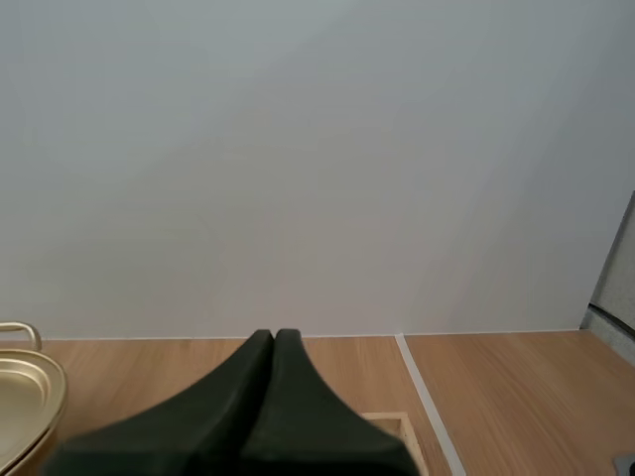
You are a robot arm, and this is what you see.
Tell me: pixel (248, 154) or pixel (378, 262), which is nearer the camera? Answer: Pixel (248, 154)
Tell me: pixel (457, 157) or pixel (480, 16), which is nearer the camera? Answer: Pixel (480, 16)
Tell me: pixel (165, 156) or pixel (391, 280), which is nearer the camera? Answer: Pixel (165, 156)
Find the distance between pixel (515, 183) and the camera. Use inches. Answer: 16.9 inches
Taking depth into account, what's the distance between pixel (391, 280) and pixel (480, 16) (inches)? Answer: 11.4 inches
